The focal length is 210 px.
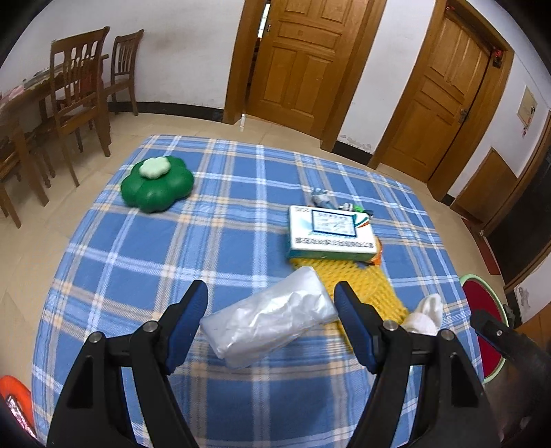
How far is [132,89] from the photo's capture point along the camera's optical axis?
4.426 feet

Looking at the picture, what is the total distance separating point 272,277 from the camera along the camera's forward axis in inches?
7.83

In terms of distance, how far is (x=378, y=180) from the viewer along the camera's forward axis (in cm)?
38.6

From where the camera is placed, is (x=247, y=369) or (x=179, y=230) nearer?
(x=247, y=369)

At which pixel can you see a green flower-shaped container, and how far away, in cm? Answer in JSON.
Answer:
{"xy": [157, 184], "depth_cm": 21.1}

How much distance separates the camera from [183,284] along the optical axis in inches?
6.84

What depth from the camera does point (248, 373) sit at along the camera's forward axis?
0.447ft

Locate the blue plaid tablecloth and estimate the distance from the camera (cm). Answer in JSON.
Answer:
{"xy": [220, 224], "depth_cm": 22.8}

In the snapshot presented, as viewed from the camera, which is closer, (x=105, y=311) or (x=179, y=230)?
(x=105, y=311)

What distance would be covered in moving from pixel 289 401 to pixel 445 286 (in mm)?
275

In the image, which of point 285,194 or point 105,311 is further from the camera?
point 285,194

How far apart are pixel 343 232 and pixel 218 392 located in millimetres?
180

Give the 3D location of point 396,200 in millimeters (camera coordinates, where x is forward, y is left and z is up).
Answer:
(350, -234, 52)

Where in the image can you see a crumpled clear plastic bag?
(272, 315)

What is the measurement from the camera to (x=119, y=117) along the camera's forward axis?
154.5cm

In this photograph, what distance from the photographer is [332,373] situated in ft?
0.475

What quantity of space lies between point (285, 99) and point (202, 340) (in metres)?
2.001

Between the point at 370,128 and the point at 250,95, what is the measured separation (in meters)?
1.150

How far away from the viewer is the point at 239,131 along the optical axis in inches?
63.90

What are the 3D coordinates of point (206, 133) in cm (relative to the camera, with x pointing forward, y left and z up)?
(150.6, 53.0, 74.9)
